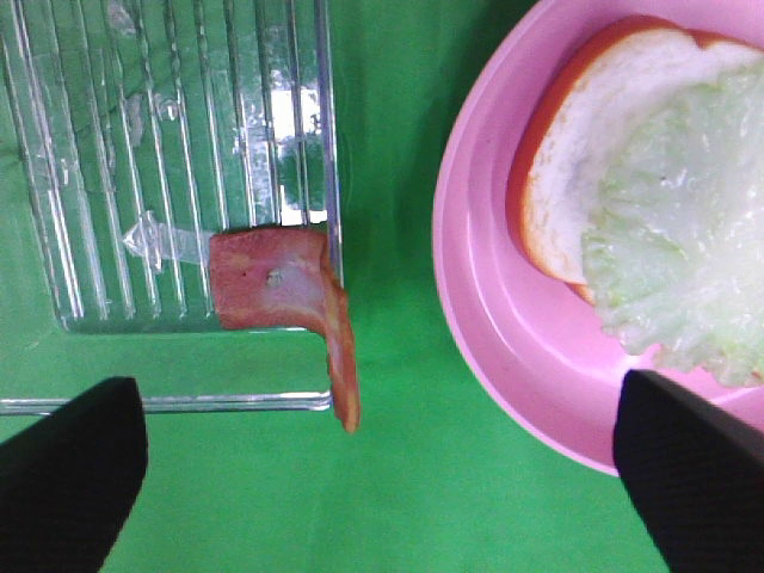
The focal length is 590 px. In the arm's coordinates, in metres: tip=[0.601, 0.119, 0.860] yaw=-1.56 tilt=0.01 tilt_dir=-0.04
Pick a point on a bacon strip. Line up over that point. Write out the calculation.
Bacon strip: at (282, 279)
Spot straight below the gripper: (375, 231)
Gap right in the picture ≈ -0.038 m
Gap up in the picture ≈ -0.021 m
Picture right, in the arm's axes = (cos(yaw), sin(yaw)) = (cos(-1.56), sin(-1.56)) = (0.011, -1.000)
Picture up, in the arm's axes = (-sin(yaw), cos(yaw)) = (1.000, 0.011)
Move = gap right × picture right + gap up × picture up = -0.038 × (0.011, -1.000) + (-0.021) × (1.000, 0.011) = (-0.021, 0.038) m
Target = tip + move = (0.601, 0.119) + (-0.021, 0.038) = (0.580, 0.157) m
Distance to move = √((-0.021)² + 0.038²) = 0.043 m
Lined up to begin with (within 0.02 m)? 0.043 ≥ 0.02, so no
